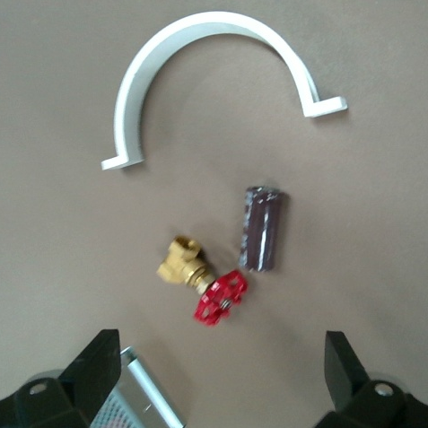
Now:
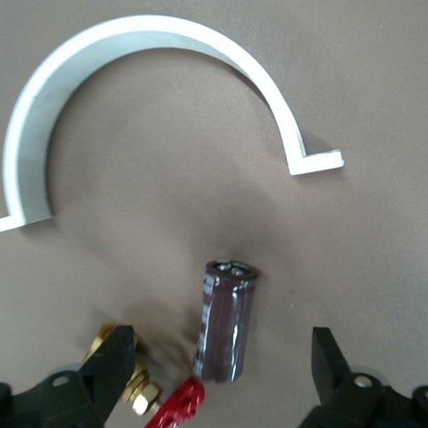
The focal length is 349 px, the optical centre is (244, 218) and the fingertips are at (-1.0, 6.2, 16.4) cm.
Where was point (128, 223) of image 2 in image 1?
[194, 163]
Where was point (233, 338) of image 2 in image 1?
[266, 236]
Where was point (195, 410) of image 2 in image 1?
[240, 297]
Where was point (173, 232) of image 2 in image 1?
[225, 168]
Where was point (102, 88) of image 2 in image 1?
[177, 66]
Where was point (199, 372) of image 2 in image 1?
[242, 264]
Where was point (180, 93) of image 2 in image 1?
[230, 66]
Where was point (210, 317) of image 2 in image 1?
[249, 221]
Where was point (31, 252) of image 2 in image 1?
[130, 185]
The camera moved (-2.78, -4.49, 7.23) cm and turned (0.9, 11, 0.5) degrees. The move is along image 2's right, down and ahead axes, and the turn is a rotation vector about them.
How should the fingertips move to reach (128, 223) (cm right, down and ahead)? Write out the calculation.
Same point in image 1: (194, 163)
Lens distortion: small
Corrected for the turn = (194, 163) rotated by (-0.9, -11, -0.5) degrees = (123, 167)
Parallax in y = 167 - 223 = -56 px
Pixels from centre = 167 - 218 = -51 px
Depth = (focal length * move down - pixels from centre * move ahead) / parallax = (349 * (-4.49) - (-51) * 7.23) / (-56) = (-1567.01 - (-368.73)) / (-56) = -1198.28 / (-56) = 21.4 cm
Right of the camera = (x - centre x) * depth / focal length = (128 - 244) * 21.4 / 349 = -7.1 cm
Down from the camera = (y - centre y) * depth / focal length = (223 - 218) * 21.4 / 349 = 0.3 cm
From the fingertips = (right, down, depth) - fingertips = (-7.1, 0.3, 21.4) - (-1.0, 6.2, 16.4) = (-6.1, -5.9, 5.0) cm
Would the fingertips close on that exact spot? no
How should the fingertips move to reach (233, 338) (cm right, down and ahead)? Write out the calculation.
Same point in image 1: (266, 236)
Lens distortion: small
Corrected for the turn = (266, 236) rotated by (-0.9, -11, -0.5) degrees = (199, 242)
Parallax in y = 242 - 338 = -96 px
Pixels from centre = 242 - 218 = 24 px
Depth = (focal length * move down - pixels from centre * move ahead) / parallax = (349 * (-4.49) - 24 * 7.23) / (-96) = (-1567.01 - 173.52) / (-96) = -1740.53 / (-96) = 18.1 cm
Right of the camera = (x - centre x) * depth / focal length = (233 - 244) * 18.1 / 349 = -0.6 cm
Down from the camera = (y - centre y) * depth / focal length = (338 - 218) * 18.1 / 349 = 6.2 cm
From the fingertips = (right, down, depth) - fingertips = (-0.6, 6.2, 18.1) - (-1.0, 6.2, 16.4) = (0.4, 0.0, 1.7) cm
Would the fingertips close on that exact spot? no
